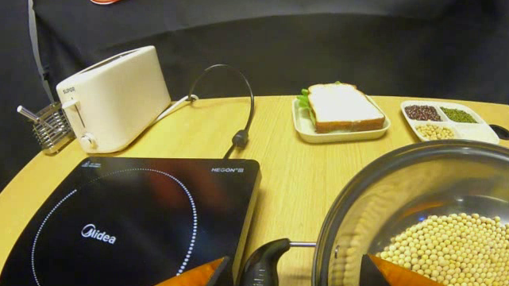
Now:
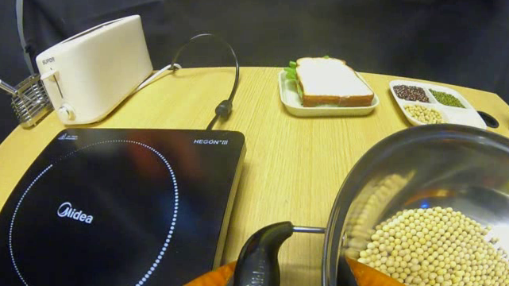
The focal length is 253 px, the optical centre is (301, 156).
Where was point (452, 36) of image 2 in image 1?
[459, 50]
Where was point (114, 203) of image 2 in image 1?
[135, 228]
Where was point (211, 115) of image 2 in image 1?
[228, 144]
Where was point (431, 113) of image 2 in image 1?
[443, 131]
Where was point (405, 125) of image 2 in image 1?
[417, 145]
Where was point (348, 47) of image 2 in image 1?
[357, 70]
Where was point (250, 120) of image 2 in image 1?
[266, 148]
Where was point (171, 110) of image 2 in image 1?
[190, 140]
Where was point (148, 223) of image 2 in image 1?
[167, 247]
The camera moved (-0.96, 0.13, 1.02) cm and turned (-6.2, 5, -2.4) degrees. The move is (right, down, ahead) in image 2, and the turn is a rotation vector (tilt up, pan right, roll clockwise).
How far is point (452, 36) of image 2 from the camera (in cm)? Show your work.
Match in image 1: (459, 50)
Lens distortion: too large to triangulate
Depth ≈ 49.0 cm
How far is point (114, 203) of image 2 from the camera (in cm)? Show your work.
Match in image 1: (135, 228)
Lens distortion: too large to triangulate
Depth ≈ 15.7 cm
